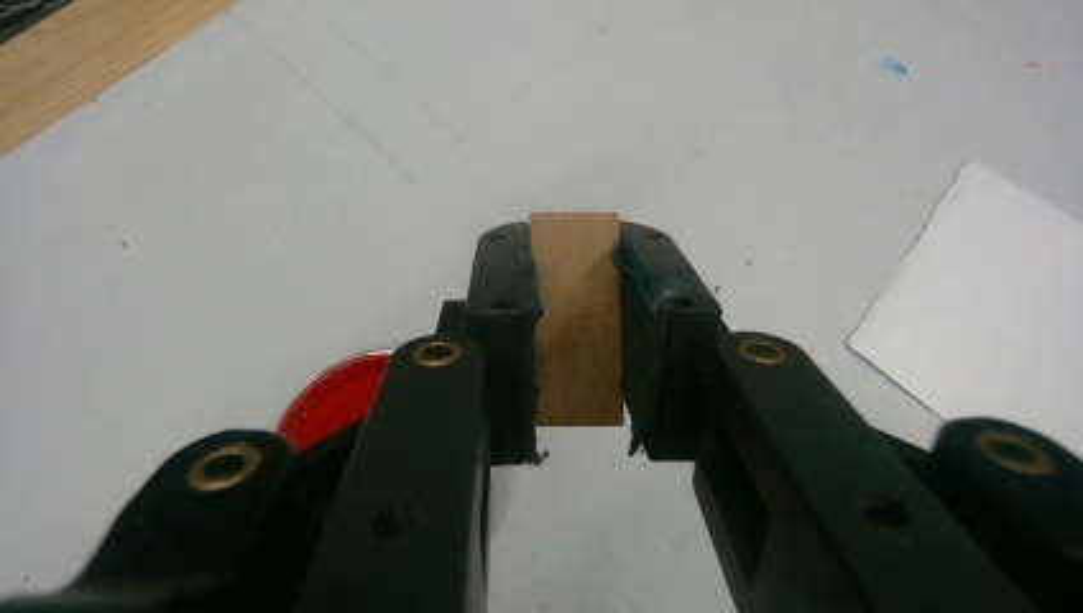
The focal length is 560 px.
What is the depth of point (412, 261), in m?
0.232
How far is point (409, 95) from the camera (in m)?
0.262
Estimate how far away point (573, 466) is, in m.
0.200
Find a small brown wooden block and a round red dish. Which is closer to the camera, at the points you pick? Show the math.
Small brown wooden block: at (581, 317), depth ~ 10.3 cm
Round red dish: at (333, 399), depth ~ 20.1 cm
Comparison: 10.3 < 20.1
Answer: small brown wooden block
